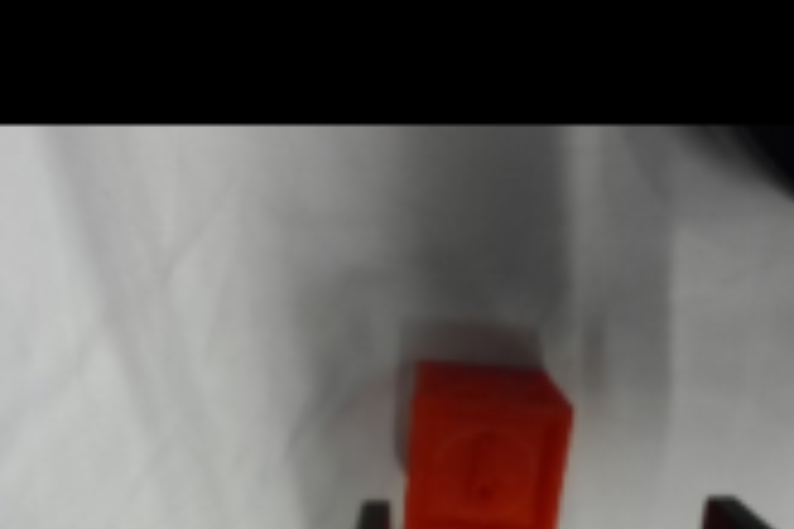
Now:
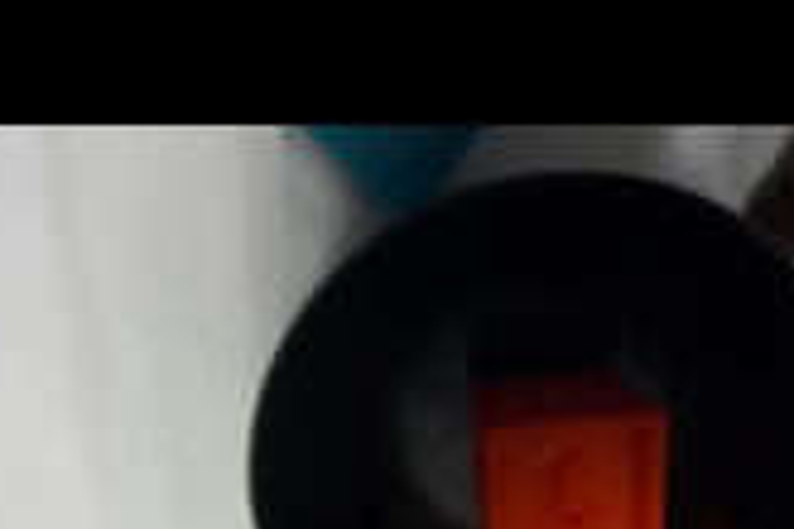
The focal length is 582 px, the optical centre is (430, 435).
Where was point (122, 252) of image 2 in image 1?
out of view
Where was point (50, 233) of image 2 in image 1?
out of view
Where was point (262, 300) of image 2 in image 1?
out of view
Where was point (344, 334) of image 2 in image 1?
out of view
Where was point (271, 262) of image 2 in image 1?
out of view
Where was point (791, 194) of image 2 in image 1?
out of view
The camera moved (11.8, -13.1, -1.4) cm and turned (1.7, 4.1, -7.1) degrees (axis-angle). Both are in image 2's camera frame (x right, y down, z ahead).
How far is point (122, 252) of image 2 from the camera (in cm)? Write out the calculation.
Same point in image 1: out of view, so can't triangulate
Depth by eye ≈ 20.4 cm
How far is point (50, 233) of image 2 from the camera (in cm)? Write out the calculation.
Same point in image 1: out of view, so can't triangulate
Depth by eye ≈ 20.1 cm
